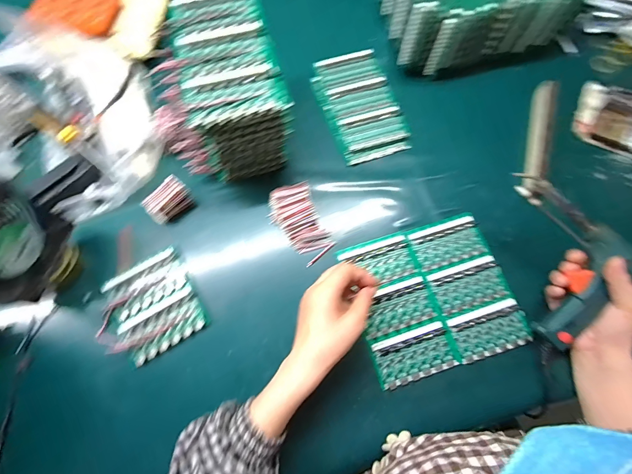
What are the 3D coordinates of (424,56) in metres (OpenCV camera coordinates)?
(0.180, -0.299, 0.500)

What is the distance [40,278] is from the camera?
39.6cm

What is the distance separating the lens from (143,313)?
1.326 ft

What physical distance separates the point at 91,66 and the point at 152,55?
0.093m

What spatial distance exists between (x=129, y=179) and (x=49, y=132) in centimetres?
15.8

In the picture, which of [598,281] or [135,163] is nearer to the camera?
[598,281]

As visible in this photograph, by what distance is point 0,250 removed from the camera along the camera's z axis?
339mm

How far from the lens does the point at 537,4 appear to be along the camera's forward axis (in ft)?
1.476

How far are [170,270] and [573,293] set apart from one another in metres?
0.515

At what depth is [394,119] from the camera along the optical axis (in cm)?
48.9

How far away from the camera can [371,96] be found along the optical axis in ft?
1.684

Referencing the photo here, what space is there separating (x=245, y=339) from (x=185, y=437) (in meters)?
0.117

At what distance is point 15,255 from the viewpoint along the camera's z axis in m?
0.351

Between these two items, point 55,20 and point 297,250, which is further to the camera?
point 55,20

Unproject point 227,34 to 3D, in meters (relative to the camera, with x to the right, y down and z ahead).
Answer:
(-0.107, -0.244, 0.367)

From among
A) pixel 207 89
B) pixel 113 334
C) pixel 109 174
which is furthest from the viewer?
pixel 109 174

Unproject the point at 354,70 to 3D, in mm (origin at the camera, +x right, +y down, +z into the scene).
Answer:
(67, -289, 524)

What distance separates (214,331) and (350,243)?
0.725 ft

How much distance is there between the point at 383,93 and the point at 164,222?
404 mm

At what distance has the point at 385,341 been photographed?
396 millimetres

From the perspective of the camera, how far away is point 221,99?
34.8cm

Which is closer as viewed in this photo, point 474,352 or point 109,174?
point 474,352

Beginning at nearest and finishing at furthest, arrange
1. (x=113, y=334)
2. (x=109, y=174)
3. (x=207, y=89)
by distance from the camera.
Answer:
1. (x=207, y=89)
2. (x=113, y=334)
3. (x=109, y=174)
